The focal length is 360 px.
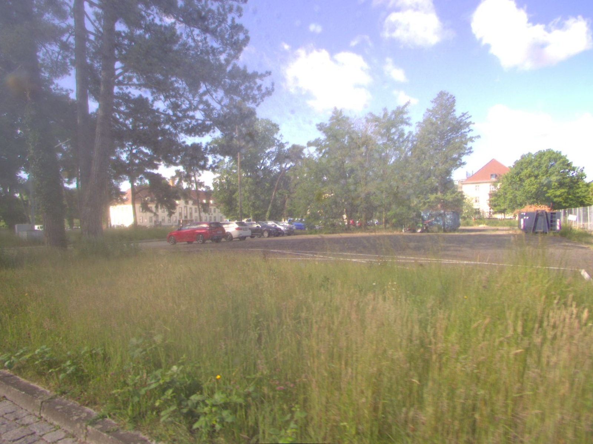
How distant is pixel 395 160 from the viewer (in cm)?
2796

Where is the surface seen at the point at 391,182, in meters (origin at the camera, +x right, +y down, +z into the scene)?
(7.06, -2.85, 27.35)

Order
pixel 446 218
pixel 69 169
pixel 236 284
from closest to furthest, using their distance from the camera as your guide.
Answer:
pixel 236 284 → pixel 446 218 → pixel 69 169

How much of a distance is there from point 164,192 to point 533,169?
6269cm

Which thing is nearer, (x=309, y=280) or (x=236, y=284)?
(x=236, y=284)

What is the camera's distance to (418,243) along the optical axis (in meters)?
17.8

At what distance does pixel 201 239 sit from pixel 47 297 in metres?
18.2

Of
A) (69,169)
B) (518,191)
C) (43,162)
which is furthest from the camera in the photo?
(518,191)

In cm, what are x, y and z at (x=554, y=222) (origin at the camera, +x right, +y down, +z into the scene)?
(1830, 5, 2610)

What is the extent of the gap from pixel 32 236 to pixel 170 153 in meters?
15.8

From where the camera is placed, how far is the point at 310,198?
103 ft

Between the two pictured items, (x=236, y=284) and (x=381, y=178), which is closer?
(x=236, y=284)

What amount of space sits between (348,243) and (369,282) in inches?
463

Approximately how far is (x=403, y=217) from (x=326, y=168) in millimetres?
7798

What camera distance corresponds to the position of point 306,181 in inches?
1315

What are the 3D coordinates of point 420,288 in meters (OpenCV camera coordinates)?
(1.69, 0.87, 4.95)

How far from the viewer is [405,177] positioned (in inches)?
1085

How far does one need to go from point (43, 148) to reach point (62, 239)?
334cm

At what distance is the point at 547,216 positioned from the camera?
2615 centimetres

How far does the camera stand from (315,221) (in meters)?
32.2

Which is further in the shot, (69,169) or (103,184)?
(69,169)

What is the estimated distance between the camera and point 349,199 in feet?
107

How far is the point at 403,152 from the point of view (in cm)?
2813
